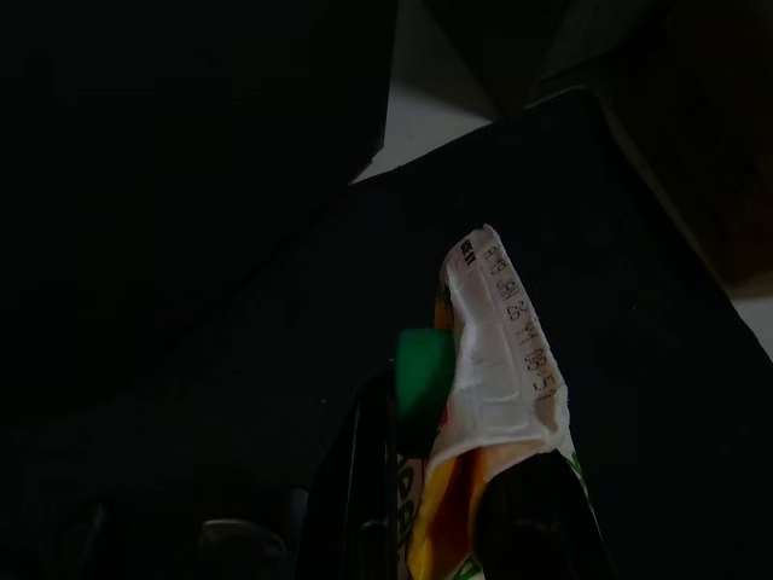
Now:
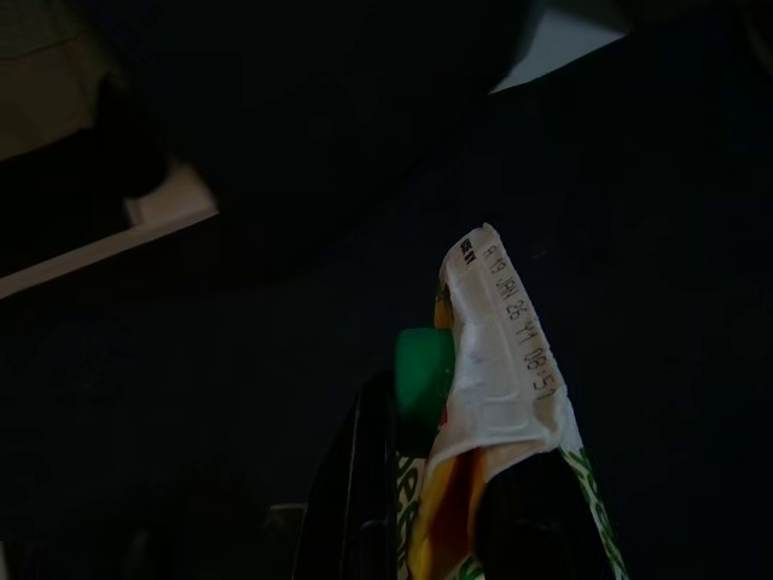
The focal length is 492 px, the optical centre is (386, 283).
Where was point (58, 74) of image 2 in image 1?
out of view
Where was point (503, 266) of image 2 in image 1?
on the gripper
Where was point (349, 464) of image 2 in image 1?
on the gripper
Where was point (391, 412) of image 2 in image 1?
on the gripper
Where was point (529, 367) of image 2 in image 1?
on the gripper
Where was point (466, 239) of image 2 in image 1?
on the gripper
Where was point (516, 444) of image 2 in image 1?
on the gripper
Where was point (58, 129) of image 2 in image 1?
out of view
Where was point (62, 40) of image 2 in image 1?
out of view
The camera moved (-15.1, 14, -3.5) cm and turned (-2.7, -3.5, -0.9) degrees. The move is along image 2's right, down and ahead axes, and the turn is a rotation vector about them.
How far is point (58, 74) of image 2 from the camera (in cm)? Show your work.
Same point in image 1: out of view, so can't triangulate
Estimated depth ≈ 79.7 cm
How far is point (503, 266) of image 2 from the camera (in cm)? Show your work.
Same point in image 1: it moves with the camera, so can't triangulate
Estimated depth ≈ 10.7 cm
